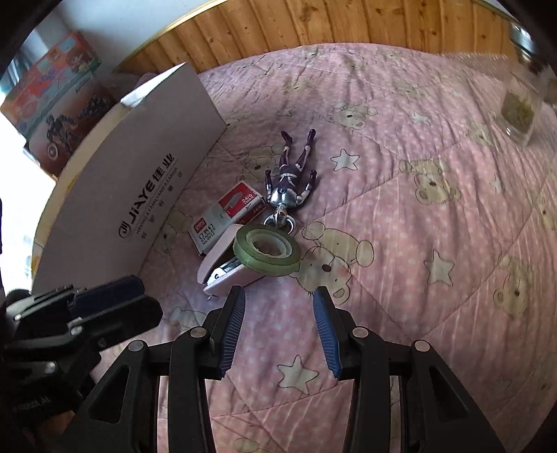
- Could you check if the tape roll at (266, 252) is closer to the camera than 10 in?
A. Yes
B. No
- A. Yes
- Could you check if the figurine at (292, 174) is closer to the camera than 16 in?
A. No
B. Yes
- B. Yes
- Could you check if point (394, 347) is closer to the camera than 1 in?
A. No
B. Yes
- A. No
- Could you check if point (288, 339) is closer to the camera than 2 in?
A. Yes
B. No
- B. No
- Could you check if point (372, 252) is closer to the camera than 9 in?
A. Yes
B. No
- A. Yes
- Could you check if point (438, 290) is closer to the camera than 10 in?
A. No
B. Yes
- B. Yes
